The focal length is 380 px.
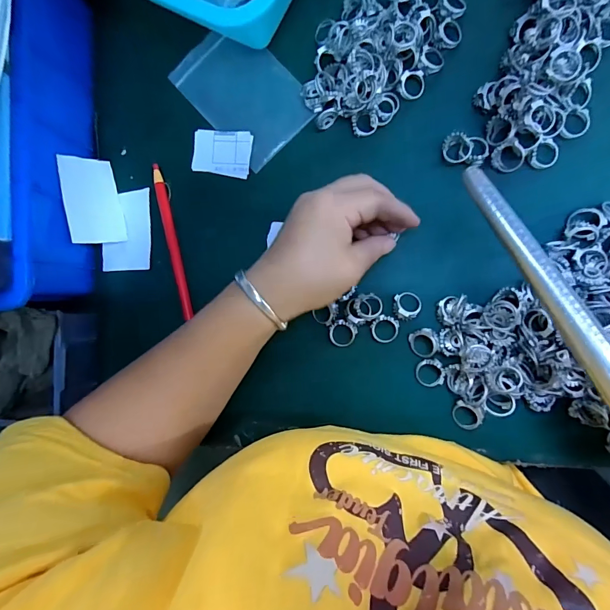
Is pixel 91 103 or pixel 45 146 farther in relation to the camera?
pixel 91 103

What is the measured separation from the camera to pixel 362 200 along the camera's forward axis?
24.4 centimetres

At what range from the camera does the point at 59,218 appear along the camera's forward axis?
0.311 m

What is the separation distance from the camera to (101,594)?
12.2 centimetres

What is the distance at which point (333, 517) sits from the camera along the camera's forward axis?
0.173m

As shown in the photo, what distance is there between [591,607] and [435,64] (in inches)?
14.04

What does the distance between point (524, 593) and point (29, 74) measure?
0.441 m

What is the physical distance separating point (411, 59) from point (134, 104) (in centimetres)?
24.6

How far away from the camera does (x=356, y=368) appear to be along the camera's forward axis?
0.316 meters

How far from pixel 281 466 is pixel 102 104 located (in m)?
0.361

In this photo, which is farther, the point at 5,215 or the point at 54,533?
the point at 5,215

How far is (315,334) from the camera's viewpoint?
31.6cm

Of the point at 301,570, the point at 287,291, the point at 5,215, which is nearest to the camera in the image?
the point at 301,570

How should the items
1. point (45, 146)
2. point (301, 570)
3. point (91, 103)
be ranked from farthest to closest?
1. point (91, 103)
2. point (45, 146)
3. point (301, 570)

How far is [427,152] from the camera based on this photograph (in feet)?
1.007

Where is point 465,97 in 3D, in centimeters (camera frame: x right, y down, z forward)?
(12.9, -16.7, 30.2)

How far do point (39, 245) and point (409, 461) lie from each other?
1.010 ft

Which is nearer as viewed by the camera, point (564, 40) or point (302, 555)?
point (302, 555)

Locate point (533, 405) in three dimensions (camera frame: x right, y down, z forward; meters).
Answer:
(0.172, 0.076, 0.283)

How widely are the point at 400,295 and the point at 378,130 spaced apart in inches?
5.45

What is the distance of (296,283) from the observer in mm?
240

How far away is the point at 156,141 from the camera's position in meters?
0.343

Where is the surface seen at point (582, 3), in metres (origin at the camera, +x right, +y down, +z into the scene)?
(0.199, -0.217, 0.270)
